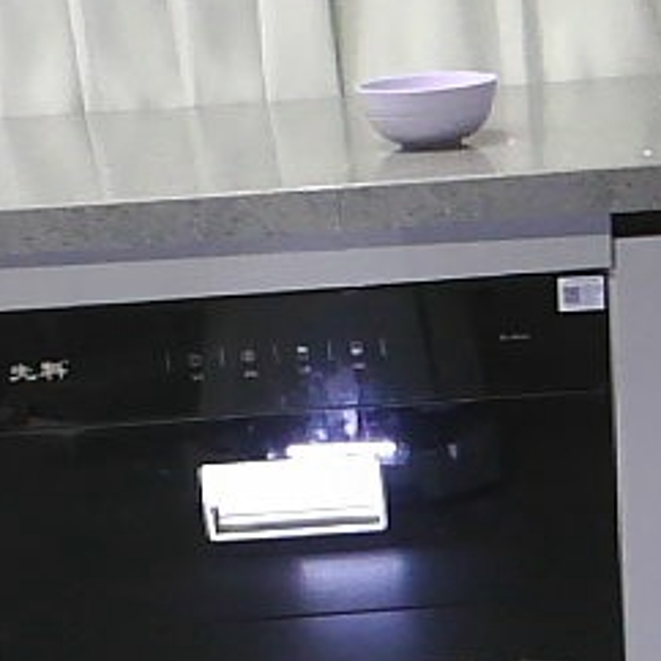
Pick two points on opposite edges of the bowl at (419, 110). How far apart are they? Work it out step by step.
Actual span ≈ 10.9 cm
Opposite edges: (367, 110), (487, 110)
Span in pixels = 487 − 367 = 120 px
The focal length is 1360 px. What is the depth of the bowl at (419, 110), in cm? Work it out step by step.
Depth = focal length × actual span / span in pixels = 1360 × 10.9 / 120 = 123.5 cm
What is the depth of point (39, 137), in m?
1.527
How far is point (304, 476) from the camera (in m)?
1.231
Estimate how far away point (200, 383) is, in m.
1.197
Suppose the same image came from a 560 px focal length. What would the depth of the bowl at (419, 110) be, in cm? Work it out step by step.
Depth = focal length × actual span / span in pixels = 560 × 10.9 / 120 = 50.9 cm
